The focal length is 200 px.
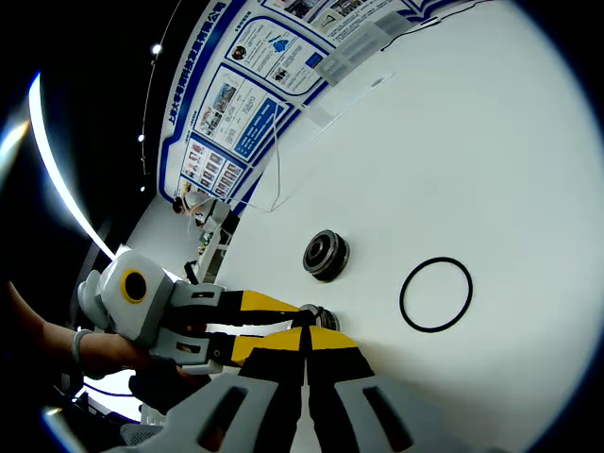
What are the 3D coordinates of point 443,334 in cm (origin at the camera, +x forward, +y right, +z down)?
(7.3, 6.9, 5.1)

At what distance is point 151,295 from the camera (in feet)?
0.380

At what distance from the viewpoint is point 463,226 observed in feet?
0.298

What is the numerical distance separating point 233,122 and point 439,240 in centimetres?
268.7

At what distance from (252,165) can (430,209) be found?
2922mm

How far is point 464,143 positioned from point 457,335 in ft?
0.447

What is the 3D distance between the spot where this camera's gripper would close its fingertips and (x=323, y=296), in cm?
4.2

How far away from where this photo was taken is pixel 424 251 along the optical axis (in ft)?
0.356

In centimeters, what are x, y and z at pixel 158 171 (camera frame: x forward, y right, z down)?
(304.0, -293.8, -124.1)

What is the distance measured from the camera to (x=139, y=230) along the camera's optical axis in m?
3.260

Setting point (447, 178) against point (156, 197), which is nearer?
point (447, 178)

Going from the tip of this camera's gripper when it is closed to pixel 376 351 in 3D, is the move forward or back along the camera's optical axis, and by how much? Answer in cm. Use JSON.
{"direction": "back", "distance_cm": 2.6}

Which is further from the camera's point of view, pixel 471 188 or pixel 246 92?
pixel 246 92

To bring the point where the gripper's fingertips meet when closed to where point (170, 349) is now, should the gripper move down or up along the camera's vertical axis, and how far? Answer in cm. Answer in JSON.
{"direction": "down", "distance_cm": 3.0}

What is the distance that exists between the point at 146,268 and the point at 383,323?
18.0 cm

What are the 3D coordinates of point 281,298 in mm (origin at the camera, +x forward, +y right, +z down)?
(221, -28, 75)

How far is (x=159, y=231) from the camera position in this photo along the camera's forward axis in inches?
139.44

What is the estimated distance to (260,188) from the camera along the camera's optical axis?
74.0cm

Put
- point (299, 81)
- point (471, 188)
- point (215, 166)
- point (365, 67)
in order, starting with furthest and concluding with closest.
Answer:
1. point (215, 166)
2. point (299, 81)
3. point (365, 67)
4. point (471, 188)

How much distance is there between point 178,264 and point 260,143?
3.086 metres

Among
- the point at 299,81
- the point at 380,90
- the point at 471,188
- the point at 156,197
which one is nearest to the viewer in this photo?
the point at 471,188

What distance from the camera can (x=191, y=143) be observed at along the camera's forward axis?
8.121ft

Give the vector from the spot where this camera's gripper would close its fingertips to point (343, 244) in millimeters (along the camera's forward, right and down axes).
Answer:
(40, 27, -52)

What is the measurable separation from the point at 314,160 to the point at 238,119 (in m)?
2.326

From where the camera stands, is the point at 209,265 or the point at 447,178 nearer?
the point at 447,178

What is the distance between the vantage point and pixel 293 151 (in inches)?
24.20

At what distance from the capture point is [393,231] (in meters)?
0.139
